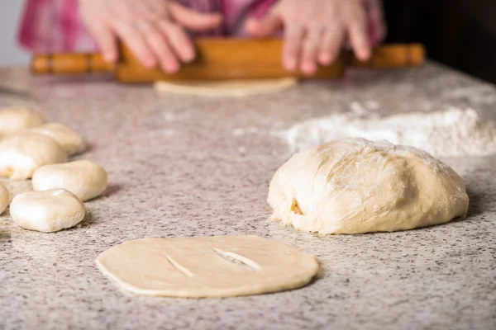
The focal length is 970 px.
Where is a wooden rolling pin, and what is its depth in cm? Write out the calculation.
Pixel: (223, 62)
Opposite edges: (31, 65), (422, 55)
Size in the image = sqrt((422 - 31)^2 + (65 - 55)^2) = 391 px
Physical size ≈ 44.5 cm
Distance from the camera = focal length * physical size / size in the image = 970 * 44.5 / 391 = 110.4 cm
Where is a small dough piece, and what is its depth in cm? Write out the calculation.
Pixel: (207, 266)
Opposite edges: (97, 265), (317, 266)
Size in the image = sqrt((317 - 97)^2 + (266 - 265)^2) = 220 px
Physical size ≈ 14.8 cm
Distance from the camera = focal length * physical size / size in the image = 970 * 14.8 / 220 = 65.3 cm
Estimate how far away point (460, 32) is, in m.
1.375
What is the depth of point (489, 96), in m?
1.052
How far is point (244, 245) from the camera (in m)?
0.680
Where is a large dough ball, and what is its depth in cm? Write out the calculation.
Pixel: (365, 188)
Opposite edges: (269, 188), (465, 190)
Size in the image = sqrt((465 - 269)^2 + (190 - 188)^2) = 196 px
Physical size ≈ 14.2 cm
Distance from the camera = focal length * physical size / size in the image = 970 * 14.2 / 196 = 70.3 cm
